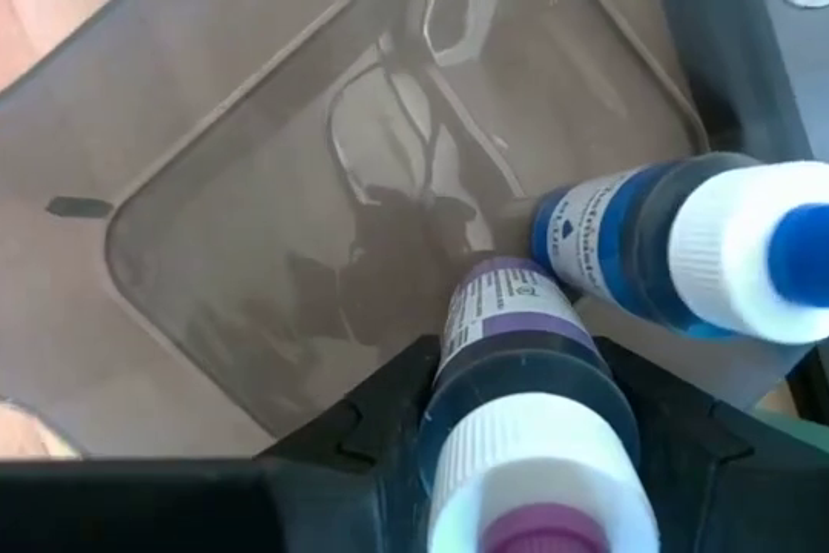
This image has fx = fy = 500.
If the image were mirrored left to right before planning, on which side, left or right, would the blue-capped squeeze bottle seen at (703, 252) appear? Left
If some code reports x(the purple-capped squeeze bottle seen at (518, 383)) > x(the blue-capped squeeze bottle seen at (703, 252)) for this photo, which way across the image, right or left, does its x-axis run? Left
Is the grey bin seen at (212, 263) more or less of a hazard to an arm working on the left side of the view than to one on the right? More
